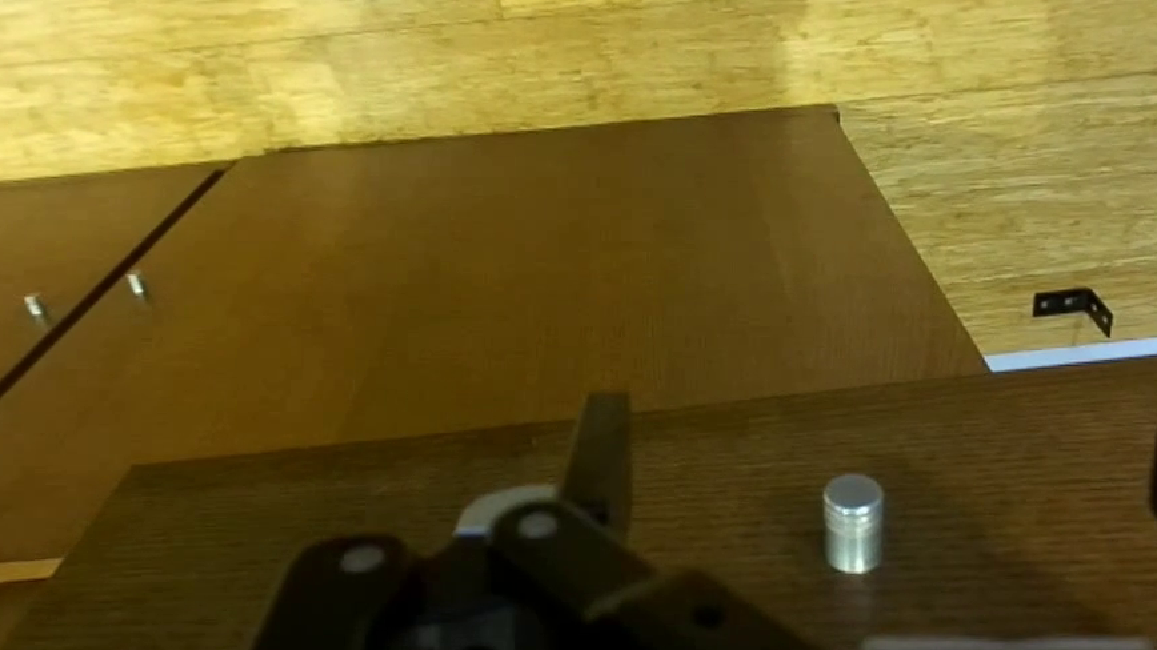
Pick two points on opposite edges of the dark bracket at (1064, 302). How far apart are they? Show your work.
Real size ~ 12.2 cm
Edges: (1036, 294), (1113, 317)
Size in pixels = sqrt((1113 - 1036)**2 + (317 - 294)**2) = 80 px
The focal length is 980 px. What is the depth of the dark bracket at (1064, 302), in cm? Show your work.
Distance from the camera = focal length * real size / size in pixels = 980 * 12.2 / 80 = 149.4 cm
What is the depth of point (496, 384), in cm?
70.6
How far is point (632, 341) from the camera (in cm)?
75.1
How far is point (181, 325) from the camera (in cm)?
81.2
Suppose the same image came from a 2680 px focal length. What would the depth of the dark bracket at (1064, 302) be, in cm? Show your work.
Distance from the camera = focal length * real size / size in pixels = 2680 * 12.2 / 80 = 408.7 cm
